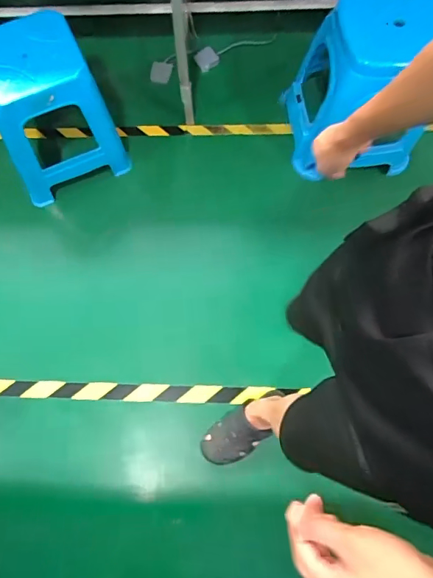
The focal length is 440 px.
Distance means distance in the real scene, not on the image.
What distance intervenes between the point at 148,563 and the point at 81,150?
4.357 ft

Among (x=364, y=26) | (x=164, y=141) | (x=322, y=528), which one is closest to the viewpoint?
(x=322, y=528)

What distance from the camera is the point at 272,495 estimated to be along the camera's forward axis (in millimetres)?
1233

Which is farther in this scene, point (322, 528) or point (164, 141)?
point (164, 141)

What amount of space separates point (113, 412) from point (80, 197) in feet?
2.333

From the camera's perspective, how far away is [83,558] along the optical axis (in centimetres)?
119.0

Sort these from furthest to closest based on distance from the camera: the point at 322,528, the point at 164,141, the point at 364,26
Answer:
1. the point at 164,141
2. the point at 364,26
3. the point at 322,528

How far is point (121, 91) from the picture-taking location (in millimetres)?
1446

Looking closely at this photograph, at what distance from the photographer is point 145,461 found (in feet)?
4.097

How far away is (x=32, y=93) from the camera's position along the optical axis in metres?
1.019

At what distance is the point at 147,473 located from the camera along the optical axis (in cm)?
124.3

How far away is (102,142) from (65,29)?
328 mm

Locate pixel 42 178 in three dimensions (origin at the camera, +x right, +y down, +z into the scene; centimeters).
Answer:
(-55.9, -35.7, 128.1)

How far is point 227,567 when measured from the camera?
1.206m

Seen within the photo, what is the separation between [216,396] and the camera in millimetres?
1311

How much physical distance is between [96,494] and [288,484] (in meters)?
0.509

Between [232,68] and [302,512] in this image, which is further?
[232,68]

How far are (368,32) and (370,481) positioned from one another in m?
1.234

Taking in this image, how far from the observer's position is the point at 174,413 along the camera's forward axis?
128.6cm

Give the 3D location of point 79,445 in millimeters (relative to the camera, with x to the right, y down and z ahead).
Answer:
(-395, 422, 1238)

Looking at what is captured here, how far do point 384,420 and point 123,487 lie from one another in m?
0.928

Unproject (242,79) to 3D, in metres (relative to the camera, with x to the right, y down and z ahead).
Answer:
(0.086, -0.801, 1.582)
